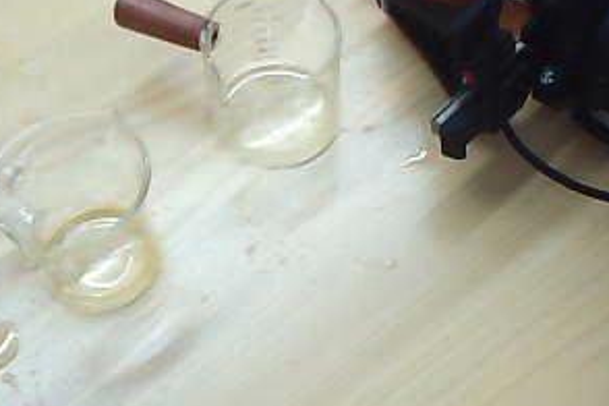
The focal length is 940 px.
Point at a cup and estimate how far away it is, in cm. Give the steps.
Pixel: (65, 185)
Opposite edges: (25, 259), (146, 155)
Size in the image = √((146 − 25)² + (259 − 155)²) = 160 px
Real size ≈ 7.0 cm
Distance = focal length × real size ÷ size in the image = 940 × 7.0 ÷ 160 = 41.1 cm
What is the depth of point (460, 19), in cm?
39.3
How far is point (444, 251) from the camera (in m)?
0.40
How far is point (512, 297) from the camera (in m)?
0.39
